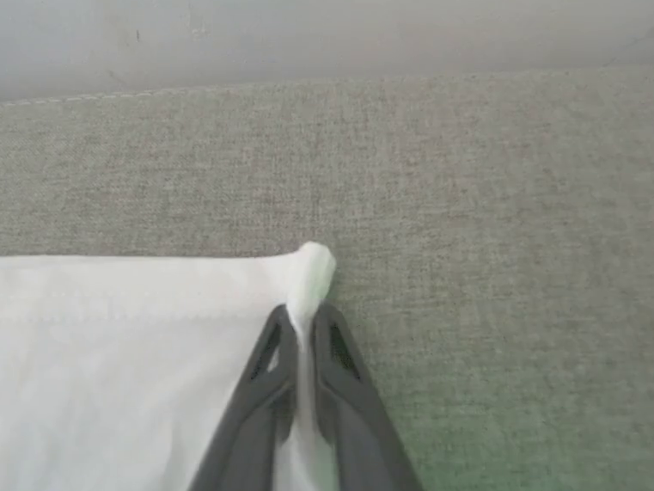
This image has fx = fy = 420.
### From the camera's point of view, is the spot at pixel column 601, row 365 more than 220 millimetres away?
no

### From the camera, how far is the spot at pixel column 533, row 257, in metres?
I'd say 0.108 metres.

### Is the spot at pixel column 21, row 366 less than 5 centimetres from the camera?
no

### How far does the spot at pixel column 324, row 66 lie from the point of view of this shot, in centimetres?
About 24.4 centimetres from the camera.

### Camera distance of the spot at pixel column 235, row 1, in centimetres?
20.3 centimetres or so.

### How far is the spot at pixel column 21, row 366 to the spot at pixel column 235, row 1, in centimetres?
~18.1 centimetres

